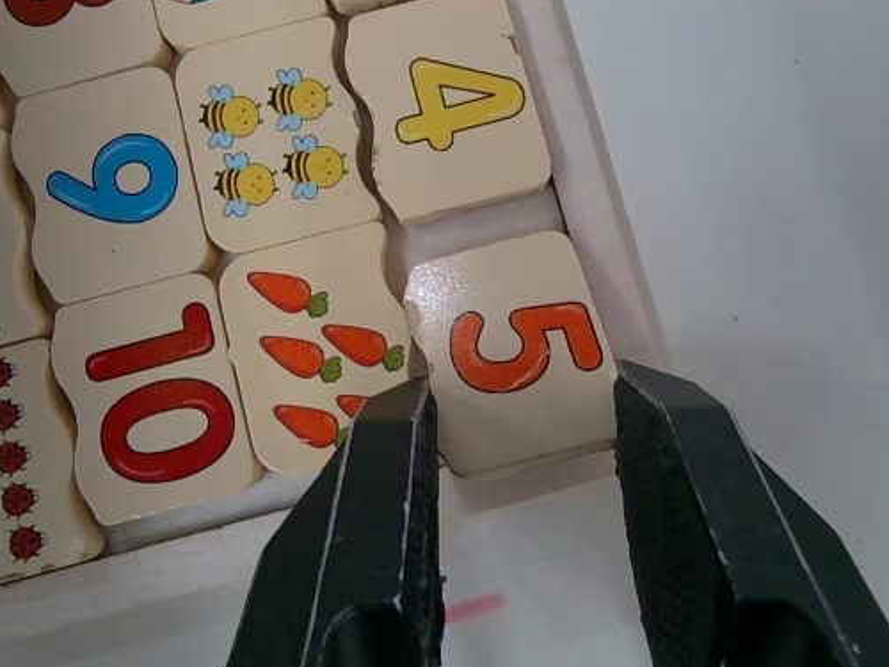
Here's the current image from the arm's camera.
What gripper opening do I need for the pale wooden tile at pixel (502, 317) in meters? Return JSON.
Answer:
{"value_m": 0.025}
